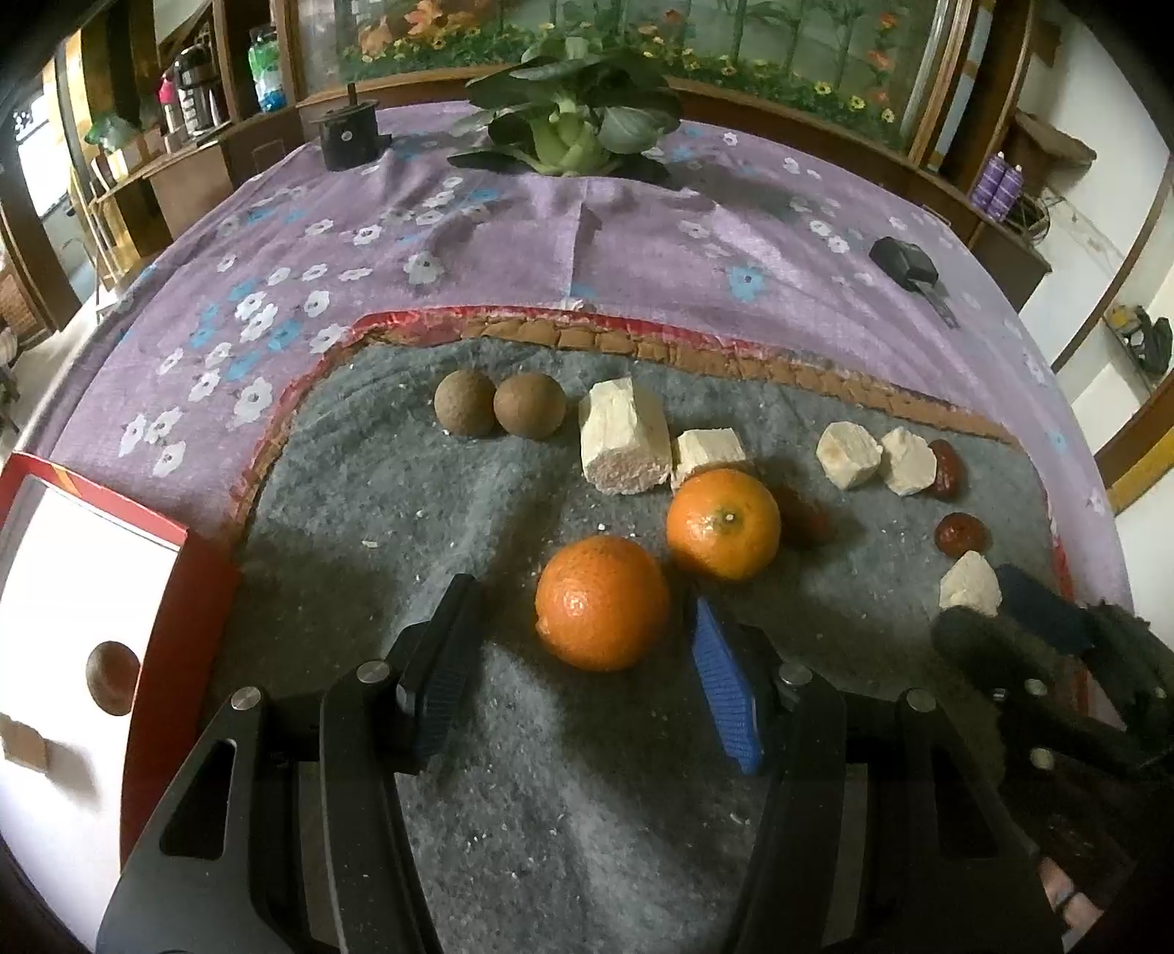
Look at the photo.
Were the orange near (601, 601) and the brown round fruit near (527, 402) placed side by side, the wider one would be the orange.
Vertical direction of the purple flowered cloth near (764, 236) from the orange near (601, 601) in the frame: up
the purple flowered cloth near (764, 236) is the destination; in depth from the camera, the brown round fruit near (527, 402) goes farther
